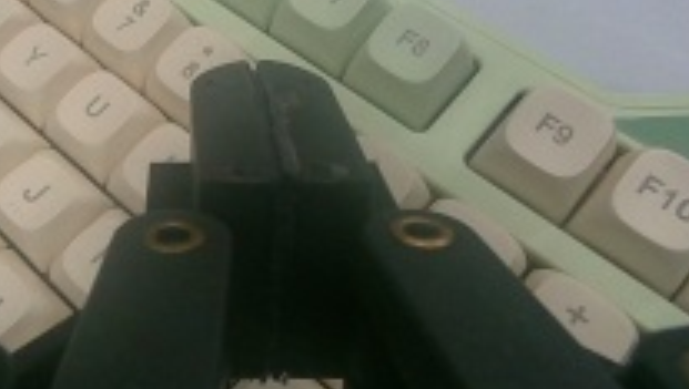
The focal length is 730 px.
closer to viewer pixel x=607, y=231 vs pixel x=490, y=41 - Pixel x=607, y=231
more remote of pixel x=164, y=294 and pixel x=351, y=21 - Pixel x=351, y=21
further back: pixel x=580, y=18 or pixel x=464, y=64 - Pixel x=580, y=18
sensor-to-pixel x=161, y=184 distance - 8.7 centimeters
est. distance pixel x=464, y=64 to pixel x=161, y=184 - 7.1 centimeters
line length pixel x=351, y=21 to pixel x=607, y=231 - 5.5 centimeters
